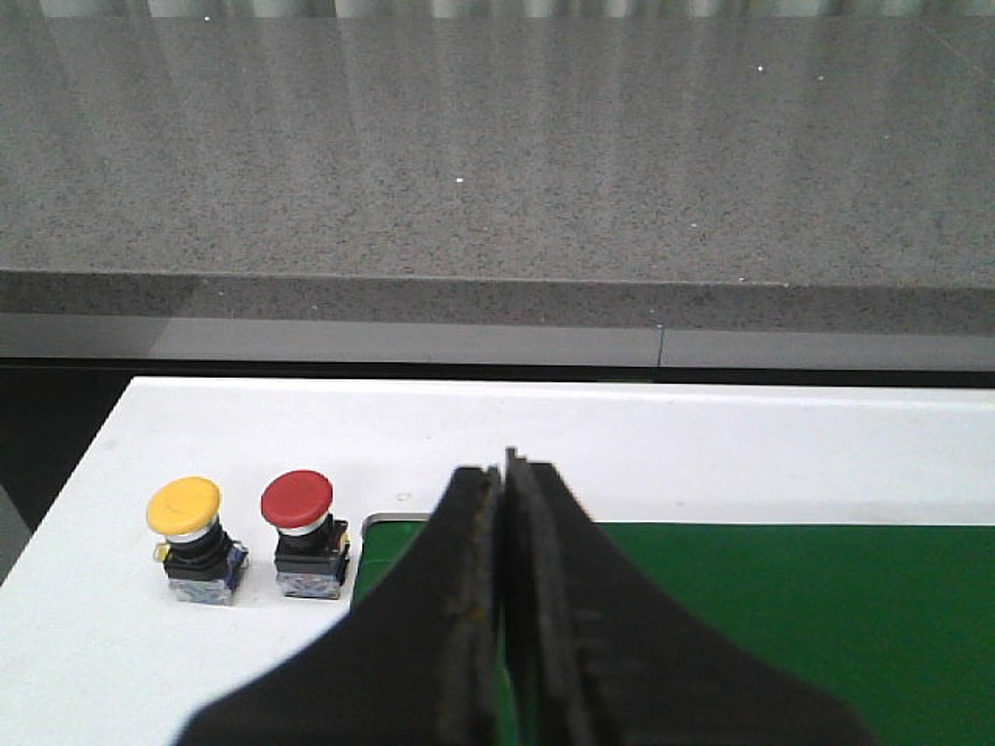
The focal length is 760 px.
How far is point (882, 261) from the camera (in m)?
0.544
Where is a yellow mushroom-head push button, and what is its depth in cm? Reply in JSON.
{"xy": [202, 560], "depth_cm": 42.8}
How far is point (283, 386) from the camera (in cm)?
59.5
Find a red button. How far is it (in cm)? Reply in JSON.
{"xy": [299, 496], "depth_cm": 41.7}
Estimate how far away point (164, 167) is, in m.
0.685
